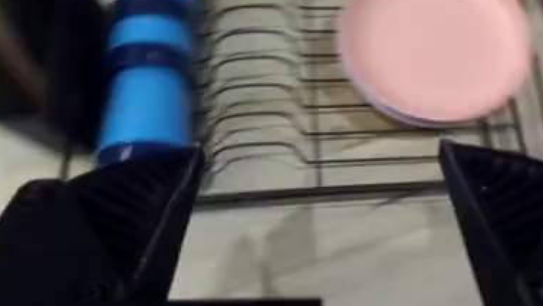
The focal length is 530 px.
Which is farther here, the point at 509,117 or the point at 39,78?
the point at 509,117

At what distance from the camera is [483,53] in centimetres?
48.1

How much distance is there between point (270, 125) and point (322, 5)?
148mm

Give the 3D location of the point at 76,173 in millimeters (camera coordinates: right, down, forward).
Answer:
(-177, 17, 502)

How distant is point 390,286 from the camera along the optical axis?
0.458 m

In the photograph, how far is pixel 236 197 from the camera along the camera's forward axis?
1.560 ft

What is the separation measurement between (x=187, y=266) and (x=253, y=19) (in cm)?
25.3

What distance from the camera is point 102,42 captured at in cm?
47.0

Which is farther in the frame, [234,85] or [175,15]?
[234,85]

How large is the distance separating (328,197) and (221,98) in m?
0.141

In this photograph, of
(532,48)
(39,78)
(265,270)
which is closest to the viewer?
(39,78)

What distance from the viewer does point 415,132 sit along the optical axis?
494 millimetres

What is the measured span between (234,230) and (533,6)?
1.280ft

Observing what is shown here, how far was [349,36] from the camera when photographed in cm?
47.8

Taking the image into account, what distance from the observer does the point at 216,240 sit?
1.566ft

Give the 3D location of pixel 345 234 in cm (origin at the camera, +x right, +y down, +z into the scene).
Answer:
(6.6, 7.3, 47.3)

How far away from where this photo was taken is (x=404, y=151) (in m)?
0.490

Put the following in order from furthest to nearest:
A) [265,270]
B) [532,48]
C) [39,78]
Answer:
[532,48] > [265,270] > [39,78]

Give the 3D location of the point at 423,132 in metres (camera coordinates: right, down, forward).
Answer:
(0.145, -0.019, 0.494)

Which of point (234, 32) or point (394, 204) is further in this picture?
point (234, 32)

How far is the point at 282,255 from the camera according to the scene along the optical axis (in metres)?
0.471

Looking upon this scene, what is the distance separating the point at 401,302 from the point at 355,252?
0.185ft

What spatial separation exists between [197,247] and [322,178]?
0.126 m
